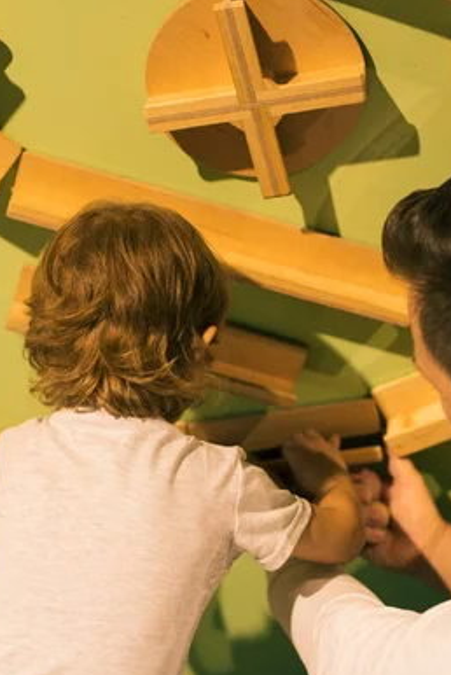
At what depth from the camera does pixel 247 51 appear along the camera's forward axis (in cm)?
103

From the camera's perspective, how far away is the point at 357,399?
128 cm

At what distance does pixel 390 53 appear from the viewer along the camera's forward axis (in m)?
1.11

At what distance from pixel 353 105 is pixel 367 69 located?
0.12ft

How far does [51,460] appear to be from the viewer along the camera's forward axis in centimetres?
109

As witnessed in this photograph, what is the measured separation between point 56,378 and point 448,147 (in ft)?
1.51

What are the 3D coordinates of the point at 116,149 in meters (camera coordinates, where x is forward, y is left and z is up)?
(1.20, 0.11, 0.20)

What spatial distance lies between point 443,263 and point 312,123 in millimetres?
298

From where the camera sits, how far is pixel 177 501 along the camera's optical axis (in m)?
1.06

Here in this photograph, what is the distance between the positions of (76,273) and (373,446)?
401 mm

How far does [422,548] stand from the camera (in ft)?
4.21

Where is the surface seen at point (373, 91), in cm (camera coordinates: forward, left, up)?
(113, -15, 24)

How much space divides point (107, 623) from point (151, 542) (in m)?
0.08

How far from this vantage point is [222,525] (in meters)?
1.08

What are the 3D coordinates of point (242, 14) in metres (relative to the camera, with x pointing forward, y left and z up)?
(1.01, -0.01, 0.29)

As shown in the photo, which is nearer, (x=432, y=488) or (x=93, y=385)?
(x=93, y=385)

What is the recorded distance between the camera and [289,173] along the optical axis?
1.17 m

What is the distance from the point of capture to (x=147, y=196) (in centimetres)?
120

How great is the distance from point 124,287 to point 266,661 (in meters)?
0.61

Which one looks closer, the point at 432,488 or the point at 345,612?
the point at 345,612
